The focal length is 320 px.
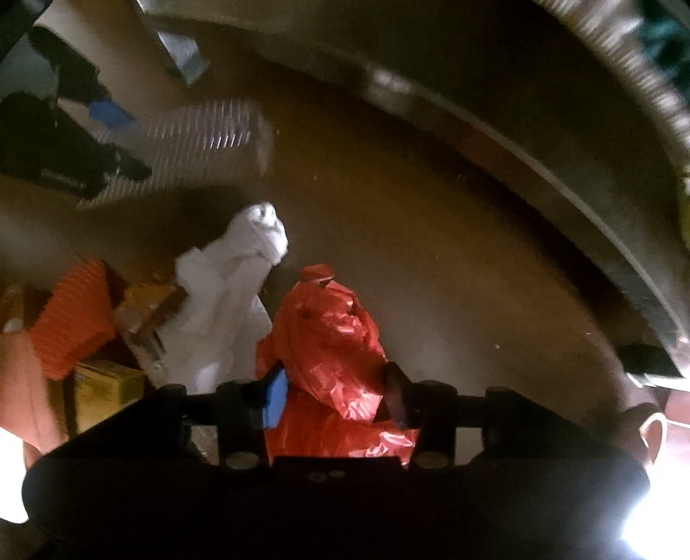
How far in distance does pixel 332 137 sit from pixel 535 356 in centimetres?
24.5

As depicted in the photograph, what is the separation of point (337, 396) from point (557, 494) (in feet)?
0.292

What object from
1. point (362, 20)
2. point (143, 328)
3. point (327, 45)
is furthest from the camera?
point (143, 328)

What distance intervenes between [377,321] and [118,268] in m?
0.216

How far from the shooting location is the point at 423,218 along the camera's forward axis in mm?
232

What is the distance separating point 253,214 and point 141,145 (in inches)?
5.86

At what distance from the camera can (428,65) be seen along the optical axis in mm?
125

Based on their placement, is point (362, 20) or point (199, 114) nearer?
point (362, 20)

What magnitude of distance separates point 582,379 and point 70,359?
415 mm

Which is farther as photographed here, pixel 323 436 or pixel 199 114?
pixel 199 114

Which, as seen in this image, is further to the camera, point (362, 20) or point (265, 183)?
point (265, 183)

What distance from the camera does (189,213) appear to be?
8.98 inches

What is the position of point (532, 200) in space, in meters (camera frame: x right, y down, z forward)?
(0.116, -0.058, 0.164)

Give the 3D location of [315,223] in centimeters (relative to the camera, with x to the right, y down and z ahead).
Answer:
(-1.9, -5.2, 23.0)

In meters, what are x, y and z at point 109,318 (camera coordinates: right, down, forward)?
(-0.174, 0.018, 0.195)

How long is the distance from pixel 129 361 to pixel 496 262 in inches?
12.01

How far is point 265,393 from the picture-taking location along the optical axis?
0.309ft

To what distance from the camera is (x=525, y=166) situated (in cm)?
14.0

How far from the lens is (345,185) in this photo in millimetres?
233

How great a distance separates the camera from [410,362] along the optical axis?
22.4cm

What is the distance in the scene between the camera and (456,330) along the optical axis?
0.743ft

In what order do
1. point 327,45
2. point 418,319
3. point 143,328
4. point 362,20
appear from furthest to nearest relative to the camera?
1. point 418,319
2. point 143,328
3. point 327,45
4. point 362,20

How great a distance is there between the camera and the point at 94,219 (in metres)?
0.223
